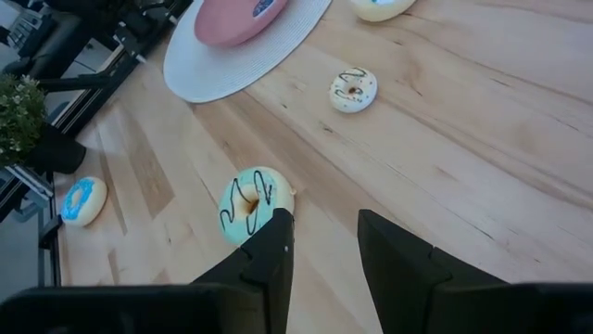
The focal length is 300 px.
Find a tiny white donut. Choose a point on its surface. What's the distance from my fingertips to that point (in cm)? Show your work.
Where the fingertips would meet: at (326, 220), depth ≈ 10.9 cm
Tiny white donut: at (353, 88), depth ≈ 29.8 cm
Forward = object depth - fingertip depth = 29.8 - 10.9 = 18.9 cm
Right of the fingertips ≈ 4.5 cm
Down from the fingertips ≈ -9.8 cm
Straight-line distance = sqrt(forward^2 + right^2 + down^2) = sqrt(18.9^2 + 4.5^2 + (-9.8)^2) = 21.8 cm
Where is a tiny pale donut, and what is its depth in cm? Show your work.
Location: (258, 193)
Opposite edges: (220, 221), (286, 180)
Size in the image = sqrt((286 - 220)^2 + (221 - 180)^2) = 78 px
Real size ≈ 7.7 cm
Depth = focal length * real size / size in the image = 300 * 7.7 / 78 = 29.6 cm
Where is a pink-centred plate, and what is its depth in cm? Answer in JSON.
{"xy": [232, 19], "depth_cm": 49.5}
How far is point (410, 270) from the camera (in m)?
0.067
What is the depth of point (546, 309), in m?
0.035
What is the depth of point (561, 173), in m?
0.200
